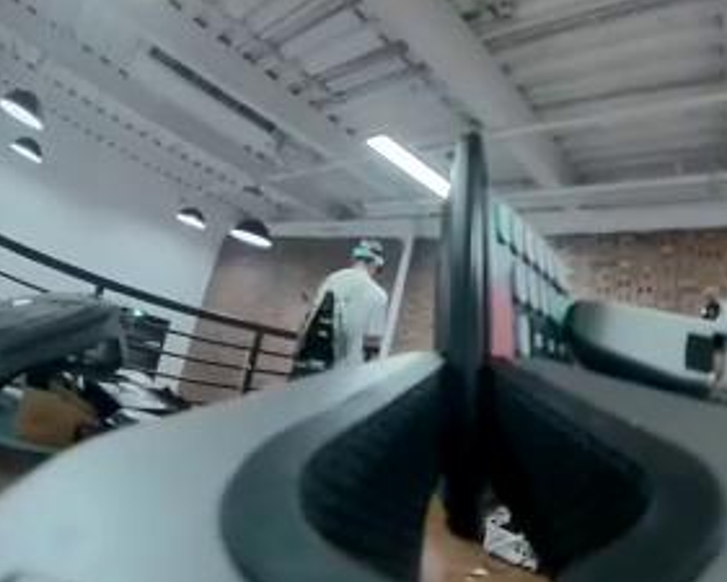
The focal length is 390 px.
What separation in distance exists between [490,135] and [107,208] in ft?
19.28

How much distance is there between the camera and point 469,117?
9.424 ft

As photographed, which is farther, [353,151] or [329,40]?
[353,151]

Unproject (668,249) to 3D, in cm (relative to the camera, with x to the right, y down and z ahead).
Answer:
(253.2, -19.6, 266.9)

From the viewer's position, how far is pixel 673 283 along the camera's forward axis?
8.566ft

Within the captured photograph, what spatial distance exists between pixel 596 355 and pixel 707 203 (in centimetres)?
355.9

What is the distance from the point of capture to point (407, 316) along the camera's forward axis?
4542 millimetres

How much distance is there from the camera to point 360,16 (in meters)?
2.08

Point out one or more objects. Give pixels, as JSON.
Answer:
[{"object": "calculator", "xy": [469, 298]}]

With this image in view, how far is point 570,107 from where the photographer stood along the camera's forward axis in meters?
2.37

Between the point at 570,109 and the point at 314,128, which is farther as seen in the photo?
the point at 314,128

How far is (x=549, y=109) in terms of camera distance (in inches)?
97.63

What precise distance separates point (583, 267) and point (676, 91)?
1.79 m

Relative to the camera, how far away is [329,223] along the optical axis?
5.46 metres

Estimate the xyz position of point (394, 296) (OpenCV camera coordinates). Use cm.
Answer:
(35.9, 6.9, 469.8)

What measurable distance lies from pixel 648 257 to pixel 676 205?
0.53 m

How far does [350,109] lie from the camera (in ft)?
10.82
